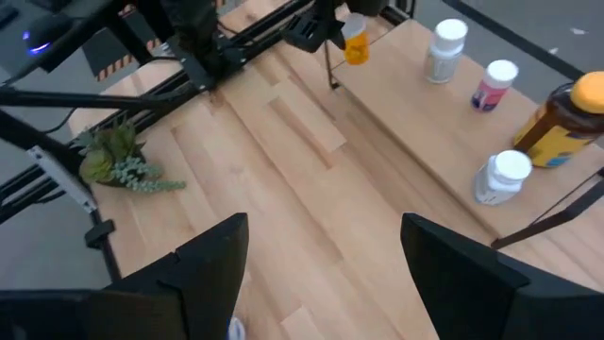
Prompt: If the wrist turned the camera away from the pink-labelled bottle near (502, 69), would it be turning left or right?
Response: left

Prompt: Rotating the image by a full turn, which half holds the white bottle near (502, 175), left or right?
Response: right

Prompt: Which image direction, right or left, takes a centred tool toward the pink-labelled bottle near (502, 69)?
Response: right

